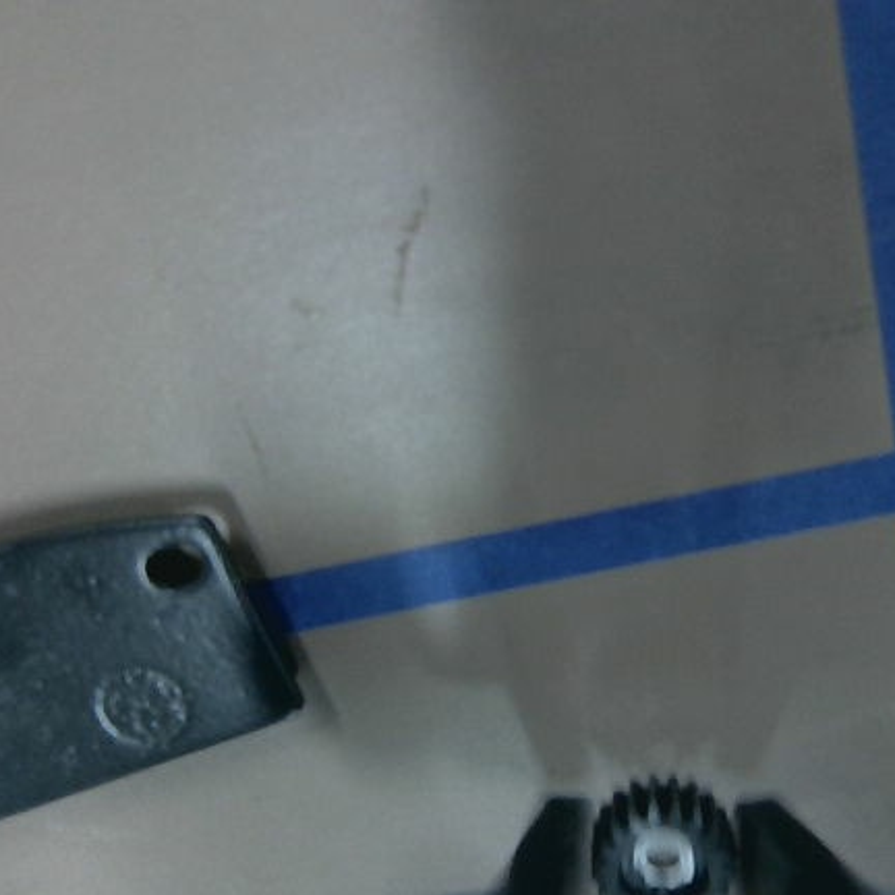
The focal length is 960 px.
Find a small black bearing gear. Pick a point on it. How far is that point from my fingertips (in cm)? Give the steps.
Where the fingertips would meet: at (659, 844), depth: about 16.0 cm
Small black bearing gear: at (666, 850), depth: about 14.9 cm
Forward = object depth - fingertip depth = 14.9 - 16.0 = -1.1 cm
Right of the fingertips: about 0.0 cm
Down from the fingertips: about -0.3 cm
Total distance = sqrt(forward^2 + right^2 + down^2) = sqrt((-1.1)^2 + 0.0^2 + (-0.3)^2) = 1.1 cm
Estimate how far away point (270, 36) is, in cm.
12.8
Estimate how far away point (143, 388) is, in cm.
14.2
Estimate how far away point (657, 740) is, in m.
0.165
